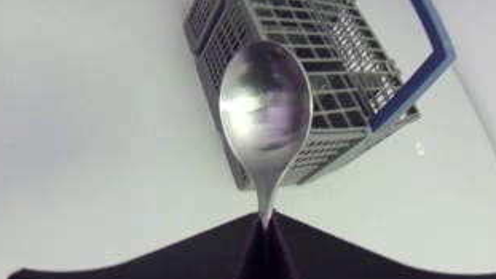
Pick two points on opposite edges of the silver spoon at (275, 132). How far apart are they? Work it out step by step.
Actual size: about 2.6 cm
Edges: (227, 139), (310, 127)
Size in pixels = sqrt((310 - 227)^2 + (139 - 127)^2) = 84 px
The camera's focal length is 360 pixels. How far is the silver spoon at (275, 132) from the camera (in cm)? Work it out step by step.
Depth = focal length * actual size / size in pixels = 360 * 2.6 / 84 = 11.1 cm
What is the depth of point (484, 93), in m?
0.67
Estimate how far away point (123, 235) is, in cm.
26.4
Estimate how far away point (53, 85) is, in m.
0.29
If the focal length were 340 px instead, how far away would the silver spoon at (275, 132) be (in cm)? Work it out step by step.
Depth = focal length * actual size / size in pixels = 340 * 2.6 / 84 = 10.5 cm
